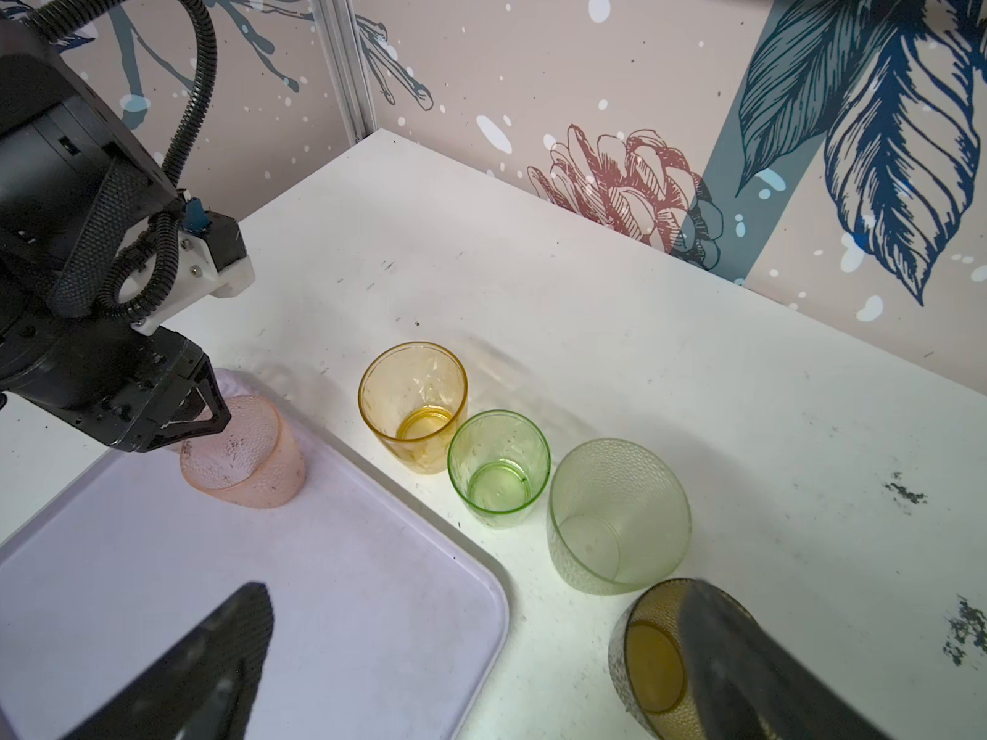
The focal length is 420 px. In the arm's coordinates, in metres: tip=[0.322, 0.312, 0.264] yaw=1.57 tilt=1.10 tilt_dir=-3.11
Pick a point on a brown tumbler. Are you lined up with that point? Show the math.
Brown tumbler: pixel (651, 660)
Going straight down, the gripper lands at: (494, 660)
Gap right in the image ≈ 0.109 m
Gap up in the image ≈ -0.001 m
Image right, in the arm's axes = (cos(yaw), sin(yaw)) = (cos(1.57), sin(1.57)) = (0.001, 1.000)
Image up, in the arm's axes = (-sin(yaw), cos(yaw)) = (-1.000, 0.001)
Move = gap right * image right + gap up * image up = 0.109 * (0.001, 1.000) + (-0.001) * (-1.000, 0.001) = (0.001, 0.109) m
Target = tip + move = (0.322, 0.312) + (0.001, 0.109) = (0.323, 0.421) m
Length of the move = sqrt(0.001^2 + 0.109^2) = 0.109 m
Lined up (within 0.02 m)? 0.109 >= 0.02, so no
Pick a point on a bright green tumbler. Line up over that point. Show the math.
Bright green tumbler: pixel (498, 467)
Going straight down, the gripper lands at: (494, 660)
Gap right in the image ≈ 0.008 m
Gap up in the image ≈ 0.134 m
Image right, in the arm's axes = (cos(yaw), sin(yaw)) = (cos(1.57), sin(1.57)) = (0.001, 1.000)
Image up, in the arm's axes = (-sin(yaw), cos(yaw)) = (-1.000, 0.001)
Move = gap right * image right + gap up * image up = 0.008 * (0.001, 1.000) + 0.134 * (-1.000, 0.001) = (-0.134, 0.008) m
Target = tip + move = (0.322, 0.312) + (-0.134, 0.008) = (0.188, 0.320) m
Length of the move = sqrt((-0.134)^2 + 0.008^2) = 0.134 m
Lined up to begin with (within 0.02 m)? 0.134 >= 0.02, so no
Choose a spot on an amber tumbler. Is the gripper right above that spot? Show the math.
Amber tumbler: pixel (415, 407)
Going straight down, the gripper lands at: (494, 660)
Gap right in the image ≈ -0.070 m
Gap up in the image ≈ 0.190 m
Image right, in the arm's axes = (cos(yaw), sin(yaw)) = (cos(1.57), sin(1.57)) = (0.001, 1.000)
Image up, in the arm's axes = (-sin(yaw), cos(yaw)) = (-1.000, 0.001)
Move = gap right * image right + gap up * image up = -0.070 * (0.001, 1.000) + 0.190 * (-1.000, 0.001) = (-0.190, -0.070) m
Target = tip + move = (0.322, 0.312) + (-0.190, -0.070) = (0.132, 0.242) m
Length of the move = sqrt((-0.190)^2 + (-0.070)^2) = 0.202 m
Lined up (within 0.02 m)? 0.202 >= 0.02, so no
